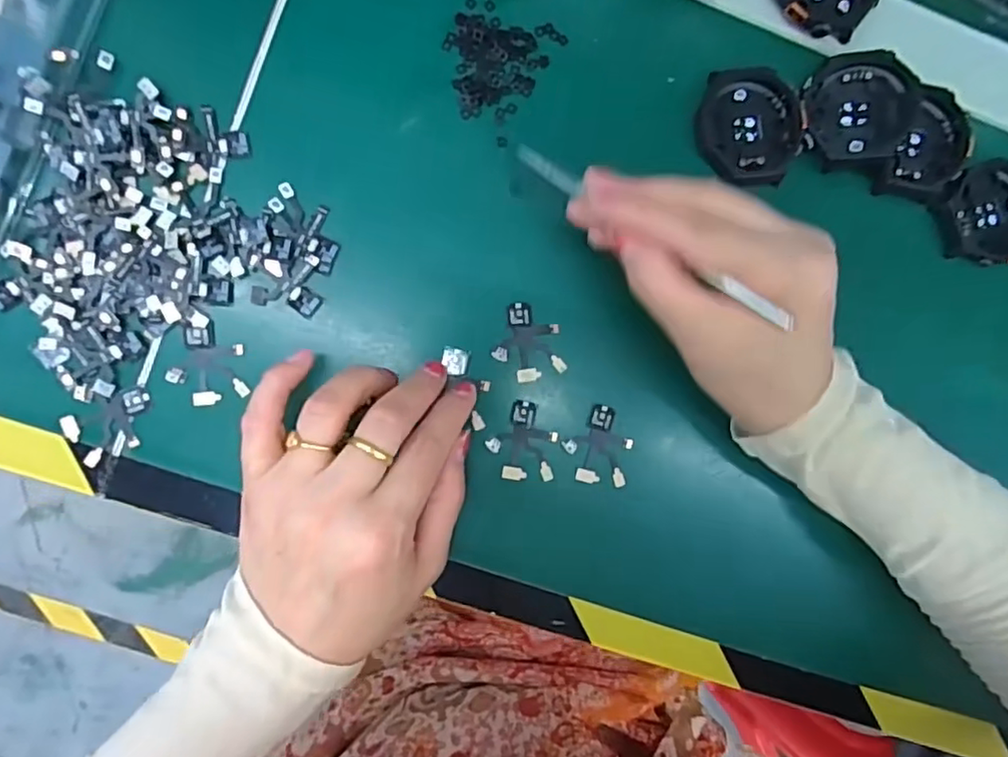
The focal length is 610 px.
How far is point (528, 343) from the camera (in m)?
0.273
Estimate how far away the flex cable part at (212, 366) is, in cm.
25.8
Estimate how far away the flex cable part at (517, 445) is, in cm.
27.4
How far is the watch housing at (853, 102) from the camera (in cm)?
28.3
